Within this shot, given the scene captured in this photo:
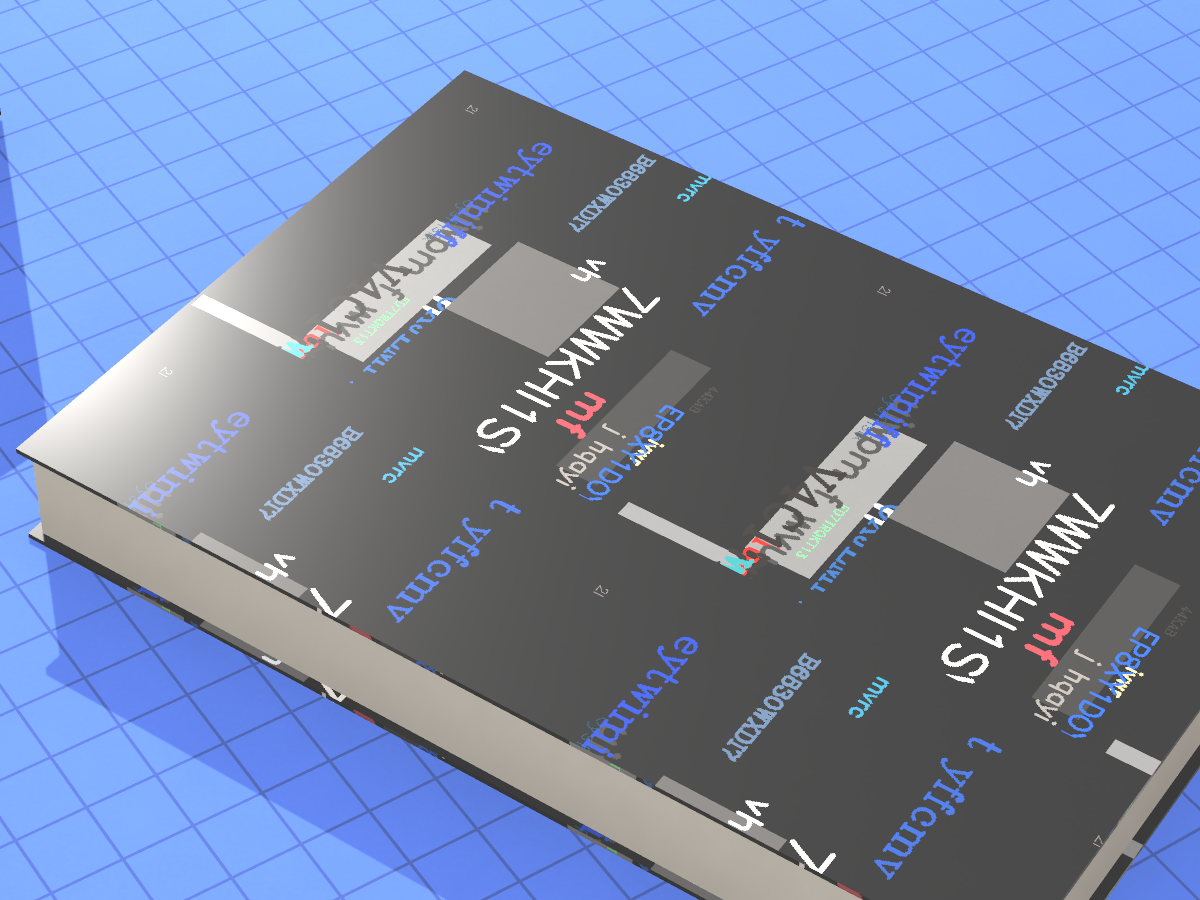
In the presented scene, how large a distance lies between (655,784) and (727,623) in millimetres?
36

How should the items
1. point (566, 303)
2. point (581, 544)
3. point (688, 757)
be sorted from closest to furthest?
point (688, 757) < point (581, 544) < point (566, 303)

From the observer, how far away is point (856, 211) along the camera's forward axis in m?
0.619

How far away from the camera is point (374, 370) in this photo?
552 millimetres

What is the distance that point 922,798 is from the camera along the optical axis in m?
0.485

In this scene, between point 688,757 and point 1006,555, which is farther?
point 1006,555

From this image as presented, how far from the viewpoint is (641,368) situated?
21.80 inches

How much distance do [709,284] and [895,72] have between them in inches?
4.06

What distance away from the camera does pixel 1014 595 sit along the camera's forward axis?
1.694 ft

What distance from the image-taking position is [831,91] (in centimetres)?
64.7

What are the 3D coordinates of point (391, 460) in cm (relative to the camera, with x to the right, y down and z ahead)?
(-3.5, 0.2, 53.6)

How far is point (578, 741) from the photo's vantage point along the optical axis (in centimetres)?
49.2

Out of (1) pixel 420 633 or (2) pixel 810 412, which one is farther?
(2) pixel 810 412

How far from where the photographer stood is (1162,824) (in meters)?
0.510

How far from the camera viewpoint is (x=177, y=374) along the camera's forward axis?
0.550 meters

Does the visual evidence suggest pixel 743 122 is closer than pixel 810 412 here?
No

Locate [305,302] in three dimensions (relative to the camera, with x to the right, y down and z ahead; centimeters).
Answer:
(-5.2, -2.6, 56.4)

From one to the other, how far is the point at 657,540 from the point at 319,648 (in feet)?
0.191

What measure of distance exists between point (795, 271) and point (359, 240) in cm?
7.9

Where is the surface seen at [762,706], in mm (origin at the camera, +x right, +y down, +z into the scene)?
(25, 40, 498)

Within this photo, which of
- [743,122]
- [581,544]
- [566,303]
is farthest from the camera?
[743,122]

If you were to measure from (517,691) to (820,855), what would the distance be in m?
0.056

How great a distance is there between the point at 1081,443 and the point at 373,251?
0.132 m
